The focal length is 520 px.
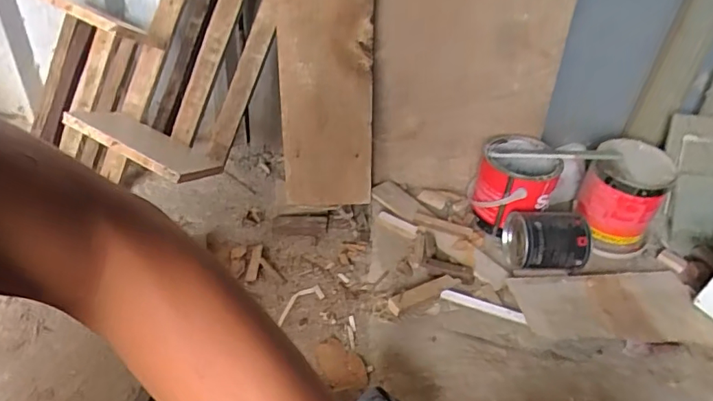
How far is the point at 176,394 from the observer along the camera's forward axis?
0.241m

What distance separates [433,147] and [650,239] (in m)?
0.481

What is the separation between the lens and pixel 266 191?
45.30 inches

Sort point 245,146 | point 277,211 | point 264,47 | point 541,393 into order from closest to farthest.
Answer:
point 541,393 → point 264,47 → point 277,211 → point 245,146

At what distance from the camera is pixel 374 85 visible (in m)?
1.091

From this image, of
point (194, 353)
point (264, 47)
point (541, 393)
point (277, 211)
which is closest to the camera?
point (194, 353)

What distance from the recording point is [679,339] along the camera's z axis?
0.880 metres

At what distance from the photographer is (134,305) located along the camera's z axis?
0.759 feet

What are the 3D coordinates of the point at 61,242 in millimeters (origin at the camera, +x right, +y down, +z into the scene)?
(-123, 17, 216)

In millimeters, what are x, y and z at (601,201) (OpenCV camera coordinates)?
(493, 2, 1040)

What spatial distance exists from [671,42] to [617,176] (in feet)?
1.023

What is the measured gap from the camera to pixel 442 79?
42.09 inches

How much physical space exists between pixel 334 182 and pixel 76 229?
861mm

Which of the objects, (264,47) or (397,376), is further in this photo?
(264,47)

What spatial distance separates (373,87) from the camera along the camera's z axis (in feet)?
3.576

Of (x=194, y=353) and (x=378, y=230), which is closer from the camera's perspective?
(x=194, y=353)

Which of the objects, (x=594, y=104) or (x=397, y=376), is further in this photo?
(x=594, y=104)

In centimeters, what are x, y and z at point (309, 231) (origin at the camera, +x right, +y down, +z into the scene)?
(-9.8, 6.5, 107.3)

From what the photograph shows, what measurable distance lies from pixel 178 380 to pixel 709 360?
3.031 feet

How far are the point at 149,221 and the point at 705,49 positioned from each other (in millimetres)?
1165

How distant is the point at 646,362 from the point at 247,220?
2.584ft

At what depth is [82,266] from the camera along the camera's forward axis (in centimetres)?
22.2

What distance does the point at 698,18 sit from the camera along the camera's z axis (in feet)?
3.295
